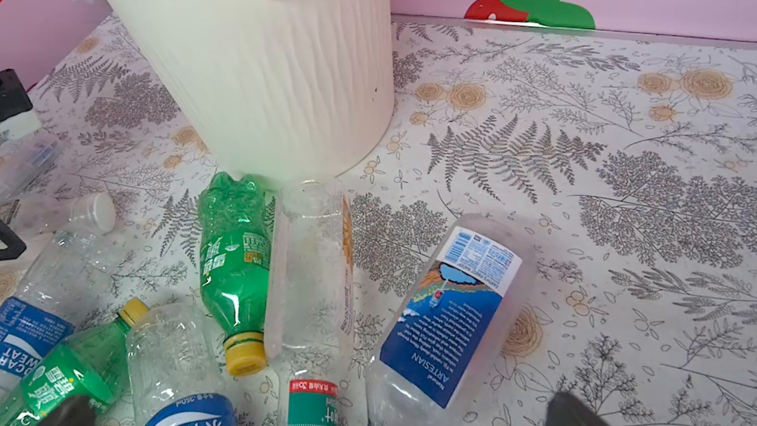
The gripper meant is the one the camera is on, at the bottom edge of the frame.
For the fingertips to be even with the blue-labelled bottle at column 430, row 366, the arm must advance 13.2 centimeters.
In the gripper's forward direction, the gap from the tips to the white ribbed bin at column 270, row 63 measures 27.9 centimeters.
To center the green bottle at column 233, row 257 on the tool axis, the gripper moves 6.4 centimeters left and 14.0 centimeters down.
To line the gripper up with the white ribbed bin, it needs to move 3.3 centimeters left.
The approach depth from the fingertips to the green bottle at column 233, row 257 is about 23.1 centimeters.
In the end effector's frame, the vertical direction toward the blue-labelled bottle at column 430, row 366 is down.
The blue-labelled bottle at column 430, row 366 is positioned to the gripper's right.
